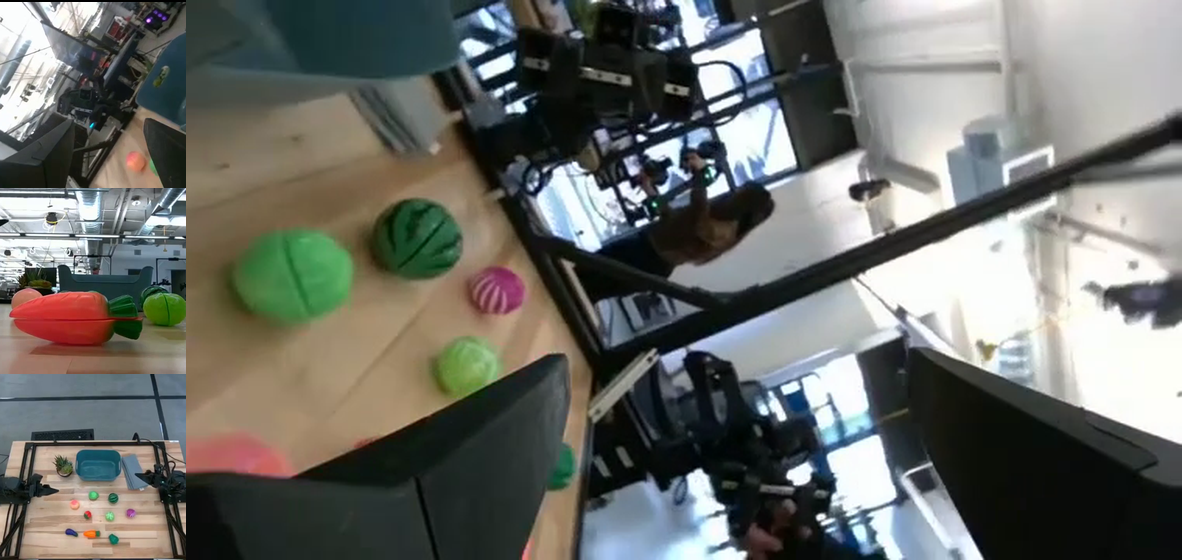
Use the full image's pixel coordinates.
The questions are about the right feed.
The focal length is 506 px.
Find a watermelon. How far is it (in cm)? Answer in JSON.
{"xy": [417, 236], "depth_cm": 36.8}
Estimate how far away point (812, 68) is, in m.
4.40
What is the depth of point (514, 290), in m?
0.52
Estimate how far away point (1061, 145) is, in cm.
286.7
